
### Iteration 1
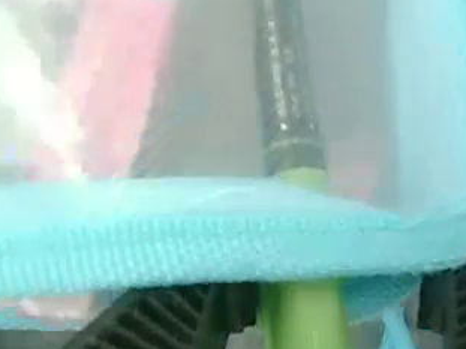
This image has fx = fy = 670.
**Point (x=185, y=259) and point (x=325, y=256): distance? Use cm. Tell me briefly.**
Around 2.1 cm, point to point.

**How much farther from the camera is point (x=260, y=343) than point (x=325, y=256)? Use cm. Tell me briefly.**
Approximately 11.4 cm.

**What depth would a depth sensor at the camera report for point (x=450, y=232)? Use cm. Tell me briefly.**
The camera is 10.3 cm from point (x=450, y=232).

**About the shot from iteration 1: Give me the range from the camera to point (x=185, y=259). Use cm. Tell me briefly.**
10.1 cm.


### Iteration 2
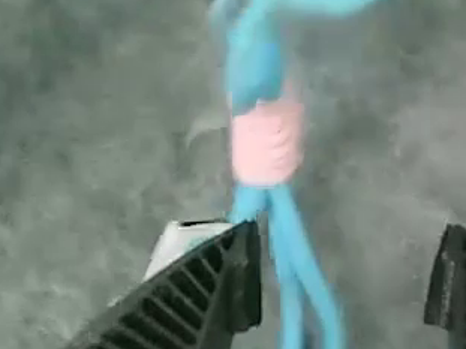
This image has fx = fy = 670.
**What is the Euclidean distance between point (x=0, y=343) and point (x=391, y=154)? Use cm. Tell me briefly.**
Estimated: 11.8 cm.

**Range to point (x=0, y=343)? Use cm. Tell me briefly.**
Maybe 19.2 cm.

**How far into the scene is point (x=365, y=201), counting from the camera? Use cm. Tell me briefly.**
19.1 cm, roughly.

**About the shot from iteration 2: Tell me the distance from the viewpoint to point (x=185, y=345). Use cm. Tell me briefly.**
Roughly 10.2 cm.

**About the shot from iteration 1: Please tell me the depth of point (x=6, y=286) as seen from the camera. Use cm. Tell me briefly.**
11.2 cm, roughly.

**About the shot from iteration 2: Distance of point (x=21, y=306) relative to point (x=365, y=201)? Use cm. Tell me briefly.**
That's roughly 9.7 cm.

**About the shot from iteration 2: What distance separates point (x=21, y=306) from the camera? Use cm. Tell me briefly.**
19.2 cm, roughly.

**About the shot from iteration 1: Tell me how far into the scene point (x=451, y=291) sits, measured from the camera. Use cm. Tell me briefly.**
Point (x=451, y=291) sits about 10.5 cm away.

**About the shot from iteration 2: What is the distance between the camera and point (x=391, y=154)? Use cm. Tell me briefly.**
Point (x=391, y=154) sits about 19.2 cm away.

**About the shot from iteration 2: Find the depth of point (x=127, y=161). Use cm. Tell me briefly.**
19.3 cm.

